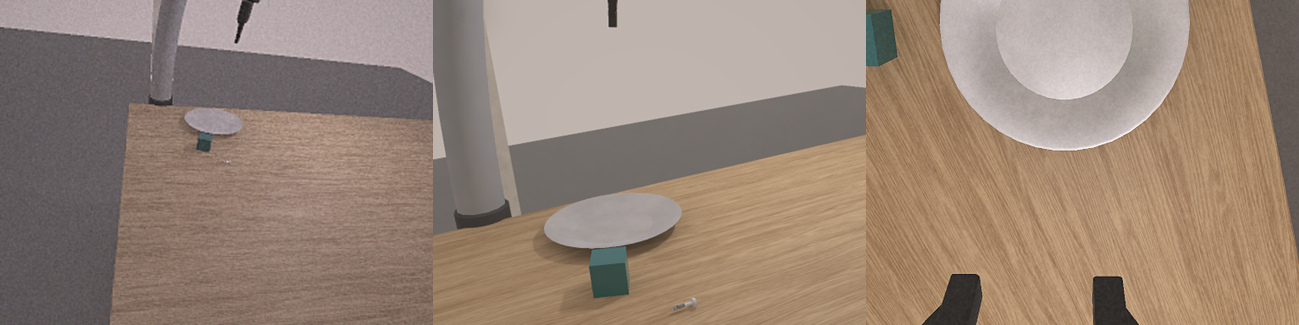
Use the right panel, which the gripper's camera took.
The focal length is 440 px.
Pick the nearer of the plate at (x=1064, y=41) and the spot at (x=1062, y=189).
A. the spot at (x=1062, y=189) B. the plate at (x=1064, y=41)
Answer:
B
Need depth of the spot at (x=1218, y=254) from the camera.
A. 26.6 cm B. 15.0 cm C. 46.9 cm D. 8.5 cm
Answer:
C
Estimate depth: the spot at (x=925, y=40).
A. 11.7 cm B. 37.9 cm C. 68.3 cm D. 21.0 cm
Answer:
B
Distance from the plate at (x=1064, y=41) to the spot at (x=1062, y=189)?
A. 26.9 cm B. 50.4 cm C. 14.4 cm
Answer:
C
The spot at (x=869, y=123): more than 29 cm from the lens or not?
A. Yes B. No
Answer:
A
